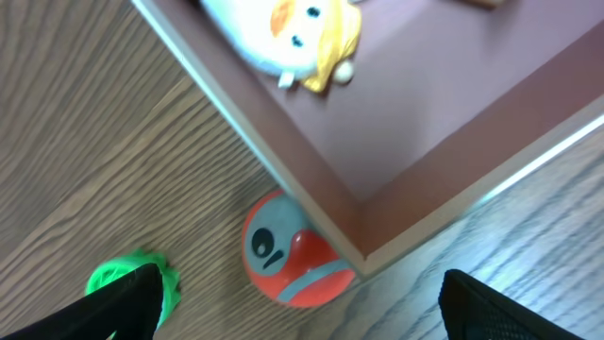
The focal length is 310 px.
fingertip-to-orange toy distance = 3cm.
